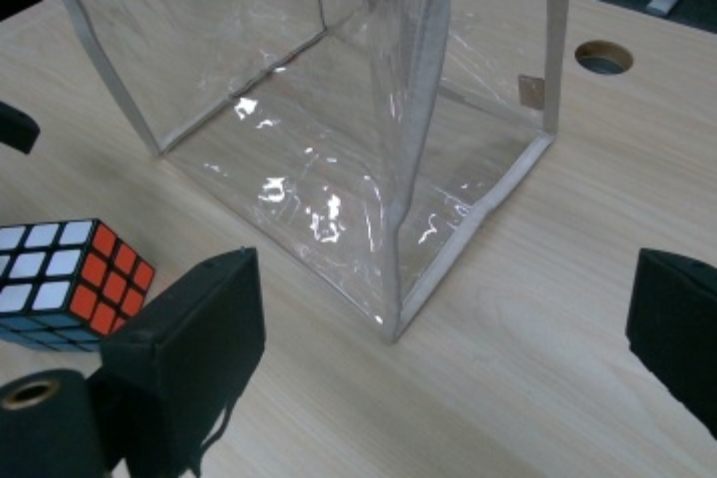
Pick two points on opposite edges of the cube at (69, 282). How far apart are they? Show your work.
Physical size ≈ 7.2 cm
Edges: (69, 223), (69, 349)
Size in the image = 349 - 223 = 126 px
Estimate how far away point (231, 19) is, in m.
0.443
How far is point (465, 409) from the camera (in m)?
0.229
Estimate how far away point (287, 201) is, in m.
0.311
